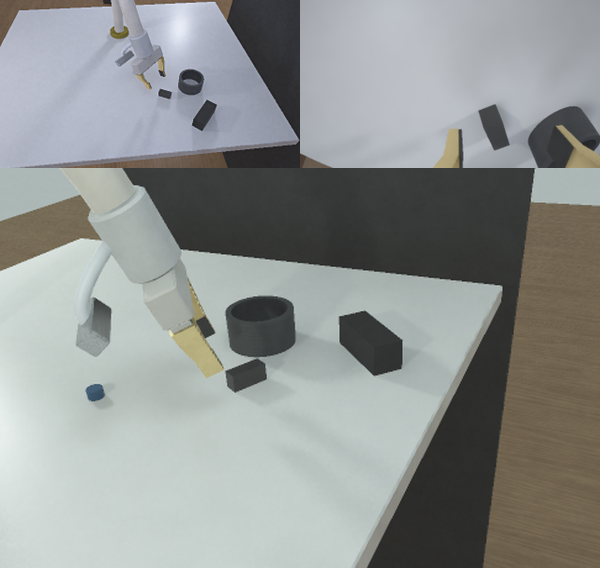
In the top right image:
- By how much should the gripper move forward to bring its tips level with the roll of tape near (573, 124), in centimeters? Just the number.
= 4.6
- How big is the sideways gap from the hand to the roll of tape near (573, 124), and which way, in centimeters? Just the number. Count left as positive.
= -9.5
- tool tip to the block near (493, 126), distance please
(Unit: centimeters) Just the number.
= 3.7
